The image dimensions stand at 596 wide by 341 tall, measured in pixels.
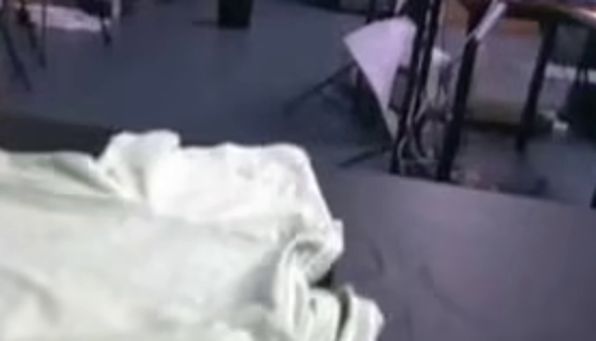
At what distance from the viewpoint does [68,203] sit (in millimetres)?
447

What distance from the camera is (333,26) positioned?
566.1 centimetres

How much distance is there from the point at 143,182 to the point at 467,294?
0.748 ft

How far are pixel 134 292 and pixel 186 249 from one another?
5.5 centimetres

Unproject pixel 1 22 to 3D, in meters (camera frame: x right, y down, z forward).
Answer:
(-1.615, -0.803, 3.778)

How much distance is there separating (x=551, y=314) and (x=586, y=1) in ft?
4.718

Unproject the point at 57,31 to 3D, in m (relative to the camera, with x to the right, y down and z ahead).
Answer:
(-1.526, -0.878, 4.434)

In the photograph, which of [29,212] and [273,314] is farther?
[29,212]

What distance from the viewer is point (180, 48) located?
14.558 ft

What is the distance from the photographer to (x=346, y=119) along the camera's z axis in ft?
11.417

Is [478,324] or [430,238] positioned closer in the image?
[478,324]

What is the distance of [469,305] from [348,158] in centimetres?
247.1

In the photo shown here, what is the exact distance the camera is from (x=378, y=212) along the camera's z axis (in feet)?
1.664

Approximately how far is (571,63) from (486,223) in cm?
369.2

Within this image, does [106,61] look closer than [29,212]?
No

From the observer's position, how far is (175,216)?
455mm

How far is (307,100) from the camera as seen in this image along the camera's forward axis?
3.698 meters

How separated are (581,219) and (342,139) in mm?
2654

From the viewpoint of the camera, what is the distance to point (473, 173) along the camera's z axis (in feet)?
9.382

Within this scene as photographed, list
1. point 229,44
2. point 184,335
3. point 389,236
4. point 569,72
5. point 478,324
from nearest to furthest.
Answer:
point 184,335
point 478,324
point 389,236
point 569,72
point 229,44

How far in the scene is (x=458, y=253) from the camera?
46.6 centimetres

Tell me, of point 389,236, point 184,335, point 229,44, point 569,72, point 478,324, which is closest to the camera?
point 184,335

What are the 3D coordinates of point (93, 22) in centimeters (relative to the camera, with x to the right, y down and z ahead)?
(-136.5, -98.1, 470.0)
